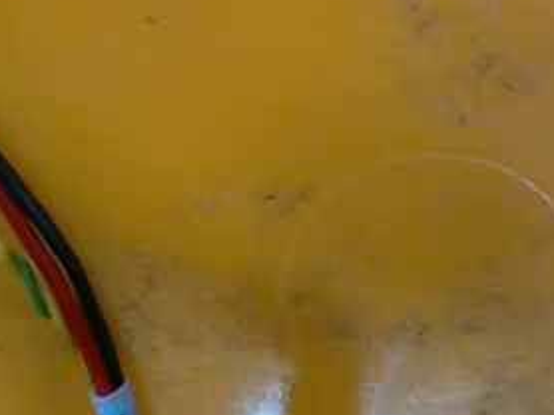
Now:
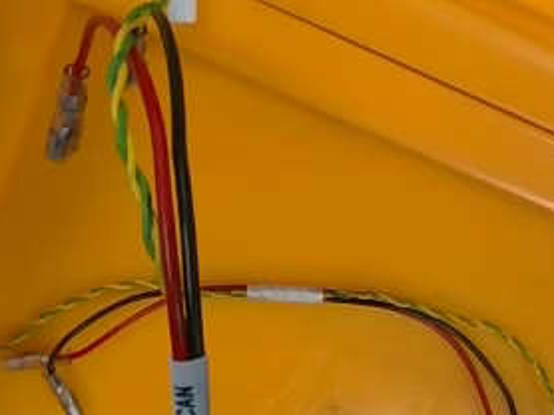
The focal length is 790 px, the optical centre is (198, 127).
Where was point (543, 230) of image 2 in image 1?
out of view
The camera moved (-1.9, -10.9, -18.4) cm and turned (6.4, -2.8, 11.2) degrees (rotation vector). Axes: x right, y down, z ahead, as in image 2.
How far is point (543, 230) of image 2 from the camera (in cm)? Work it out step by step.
Same point in image 1: out of view, so can't triangulate
Estimated depth ≈ 23.1 cm
